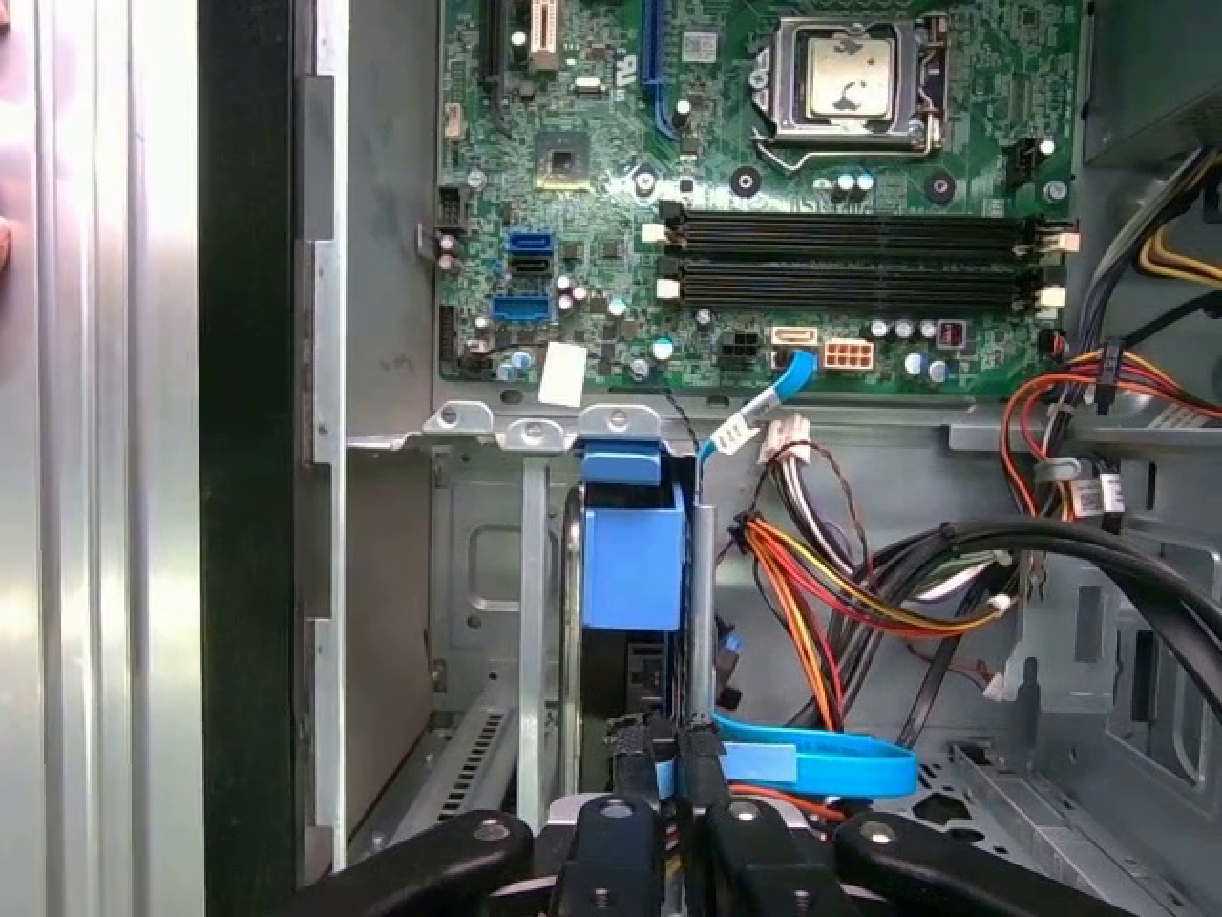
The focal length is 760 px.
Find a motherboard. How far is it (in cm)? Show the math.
Location: (694, 190)
Opposite edges: (439, 191), (1072, 200)
Size in pixels = sqrt((1072 - 439)^2 + (200 - 191)^2) = 633 px
Actual size: about 24.9 cm
Depth = focal length * actual size / size in pixels = 760 * 24.9 / 633 = 29.9 cm
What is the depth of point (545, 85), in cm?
29.8
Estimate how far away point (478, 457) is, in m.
0.321
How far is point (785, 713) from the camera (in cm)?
31.9
